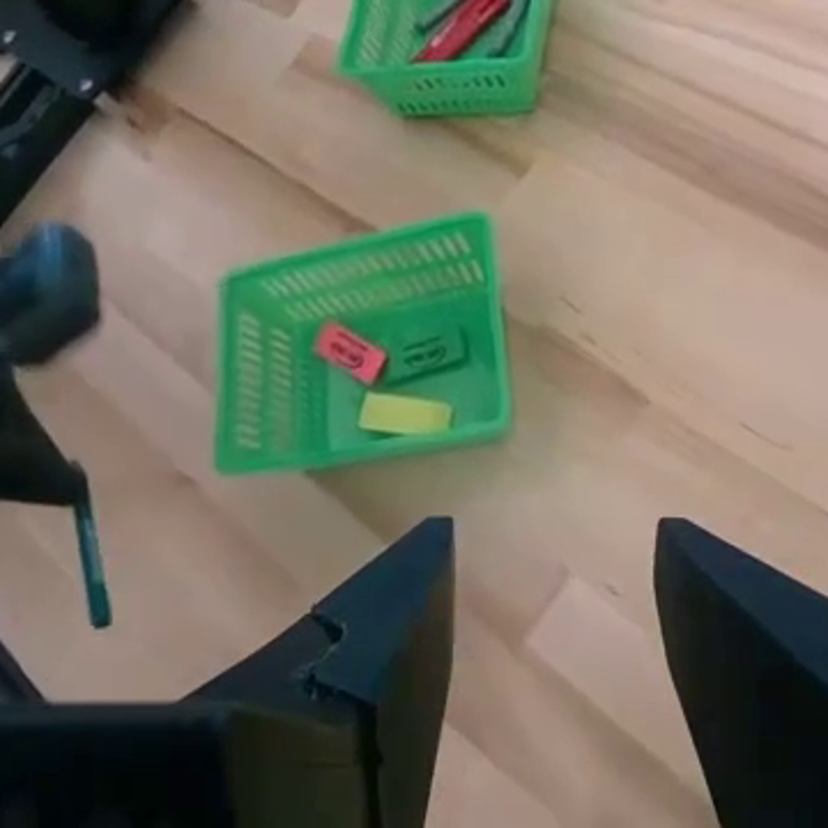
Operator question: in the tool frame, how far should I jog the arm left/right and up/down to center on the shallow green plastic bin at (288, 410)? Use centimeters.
left 12.5 centimeters, then down 8.9 centimeters
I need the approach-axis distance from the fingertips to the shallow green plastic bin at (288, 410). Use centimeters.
30.2 centimeters
